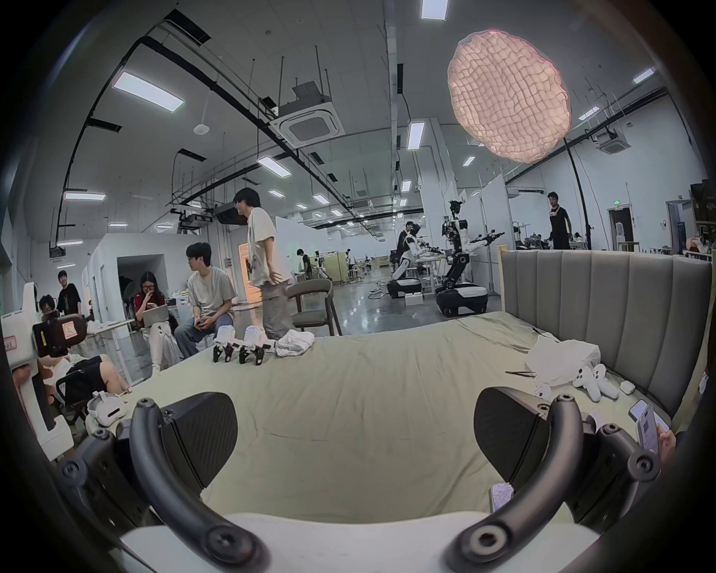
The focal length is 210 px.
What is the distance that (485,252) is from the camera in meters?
3.287

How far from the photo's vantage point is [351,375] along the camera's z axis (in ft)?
2.439

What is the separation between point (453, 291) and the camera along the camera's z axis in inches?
100.11

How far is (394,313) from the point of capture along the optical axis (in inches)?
130.56

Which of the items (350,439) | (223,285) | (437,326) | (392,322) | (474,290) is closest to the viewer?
(350,439)

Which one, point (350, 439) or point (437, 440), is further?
point (350, 439)

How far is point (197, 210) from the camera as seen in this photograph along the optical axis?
5.687m

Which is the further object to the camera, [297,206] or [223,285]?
[297,206]

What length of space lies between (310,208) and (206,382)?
8.022 m

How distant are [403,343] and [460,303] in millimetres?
1850

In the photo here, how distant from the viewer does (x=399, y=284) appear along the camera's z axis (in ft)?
13.764

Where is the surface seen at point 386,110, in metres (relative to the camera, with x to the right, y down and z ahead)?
(0.779, -4.882, 4.524)

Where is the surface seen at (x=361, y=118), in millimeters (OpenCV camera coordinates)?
(100, -4848, 4848)

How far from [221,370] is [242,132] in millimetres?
6307

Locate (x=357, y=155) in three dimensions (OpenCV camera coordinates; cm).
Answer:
(-4.8, -468.9, 660.1)

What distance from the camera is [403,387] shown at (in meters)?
0.615

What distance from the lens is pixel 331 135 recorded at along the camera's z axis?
3.219 m

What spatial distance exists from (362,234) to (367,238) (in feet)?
0.781

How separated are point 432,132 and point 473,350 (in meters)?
6.935

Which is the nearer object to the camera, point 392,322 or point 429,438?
point 429,438

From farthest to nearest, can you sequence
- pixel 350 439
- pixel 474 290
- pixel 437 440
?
pixel 474 290, pixel 350 439, pixel 437 440

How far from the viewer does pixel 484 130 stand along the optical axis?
95.6 cm

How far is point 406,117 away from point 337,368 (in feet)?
22.359
